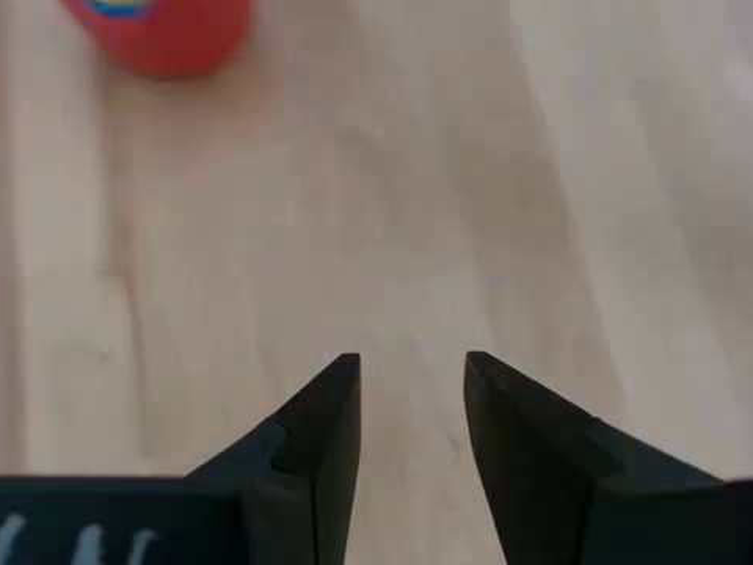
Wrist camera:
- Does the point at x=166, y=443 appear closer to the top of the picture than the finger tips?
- No.
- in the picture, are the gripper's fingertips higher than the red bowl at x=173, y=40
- No.
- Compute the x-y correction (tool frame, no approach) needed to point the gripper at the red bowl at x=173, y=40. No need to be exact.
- 87 millimetres left and 77 millimetres up.
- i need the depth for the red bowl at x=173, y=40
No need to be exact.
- Approximately 203 millimetres.
